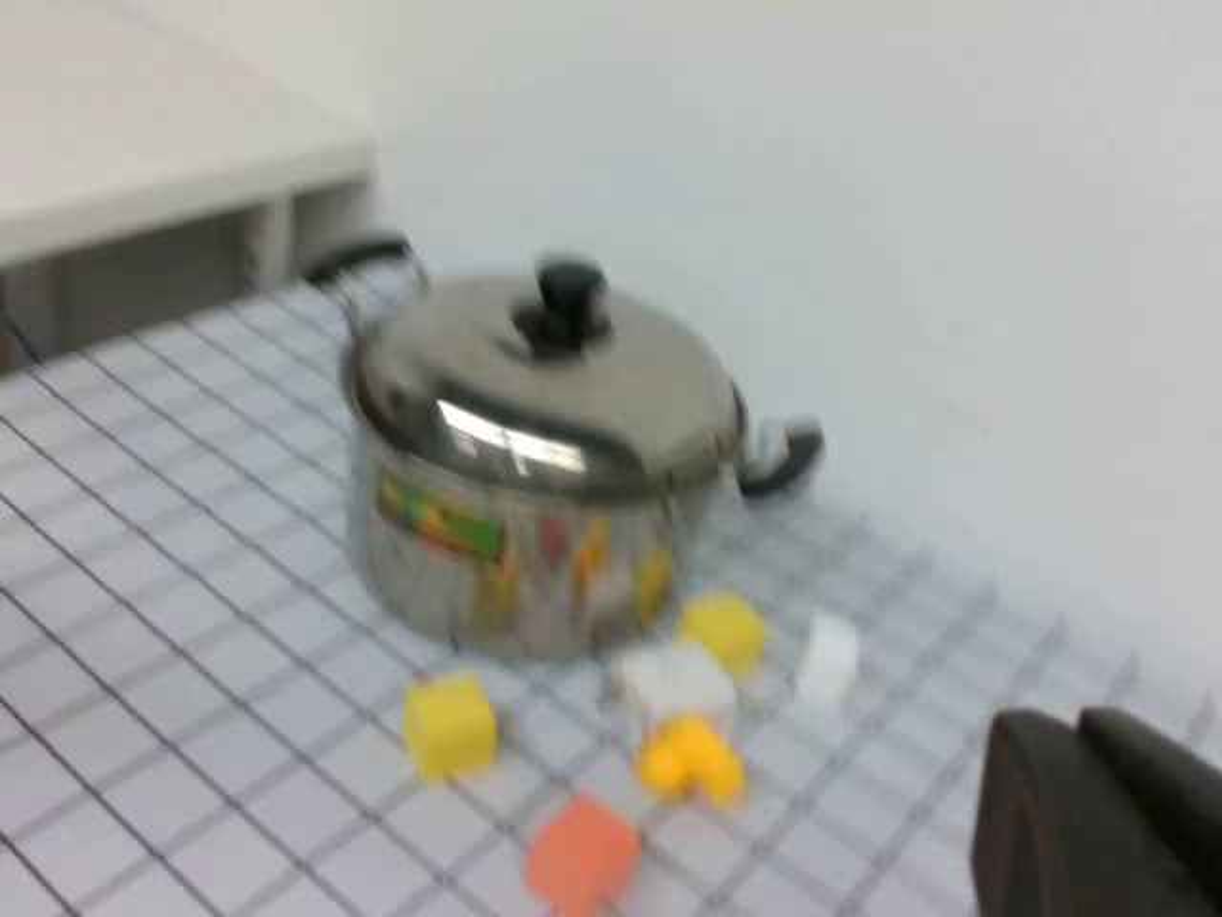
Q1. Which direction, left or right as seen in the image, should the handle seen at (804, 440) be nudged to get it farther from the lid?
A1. right

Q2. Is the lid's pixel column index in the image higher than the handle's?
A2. no

